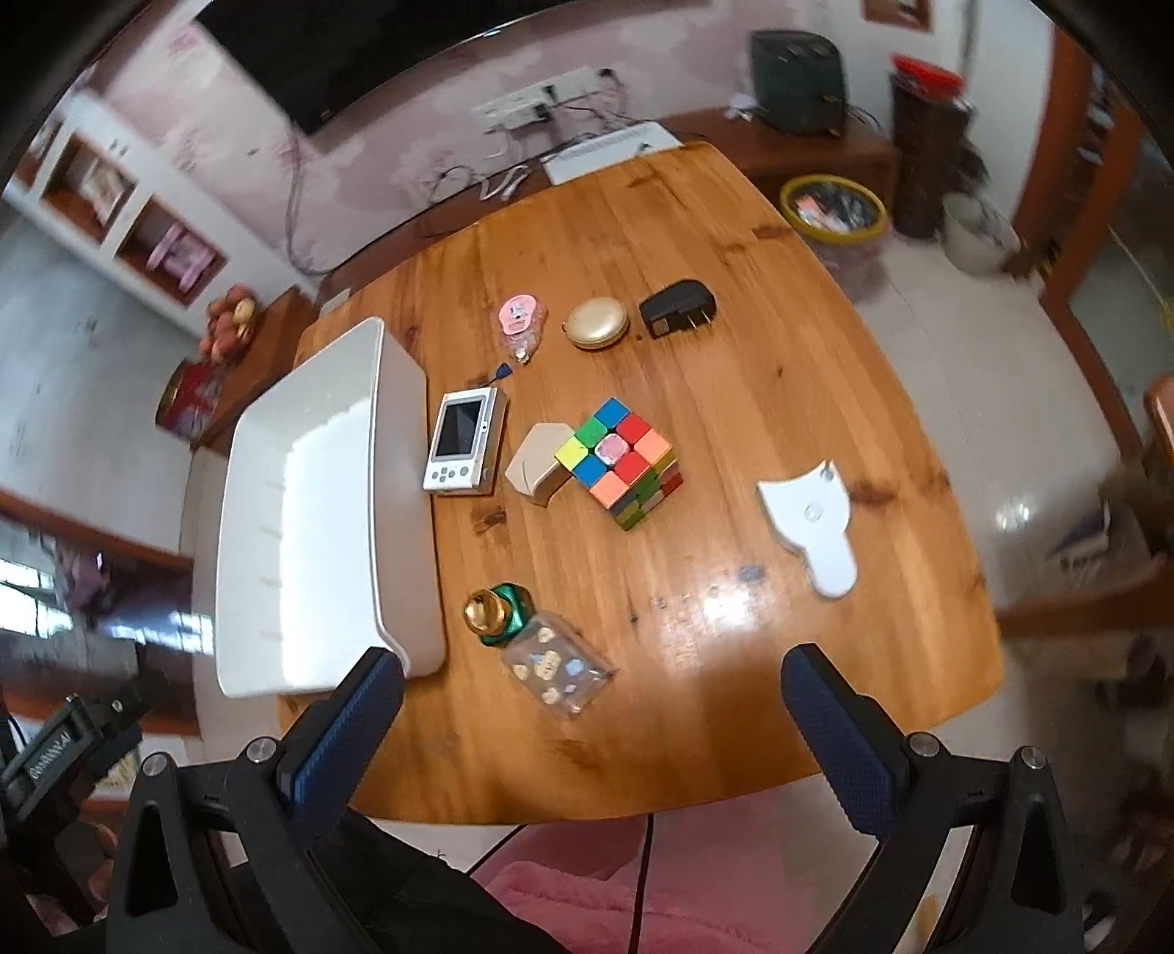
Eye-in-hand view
Edge to edge, the colour cube seen at (613,455) spans 3.0 in.
